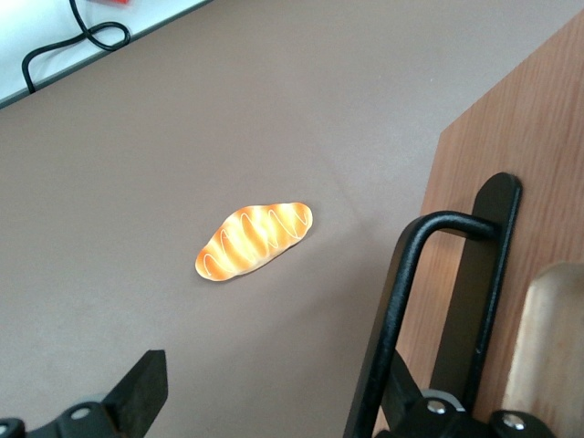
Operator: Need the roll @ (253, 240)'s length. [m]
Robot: It's 0.137 meters long.
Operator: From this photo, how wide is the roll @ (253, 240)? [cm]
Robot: The roll @ (253, 240): about 6.7 centimeters.
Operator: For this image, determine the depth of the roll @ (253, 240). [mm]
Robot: Roughly 392 millimeters.
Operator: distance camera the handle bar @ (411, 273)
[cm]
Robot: Roughly 13.0 centimeters from the viewpoint.
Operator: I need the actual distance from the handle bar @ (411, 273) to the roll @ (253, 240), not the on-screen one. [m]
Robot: I get 0.277 meters.
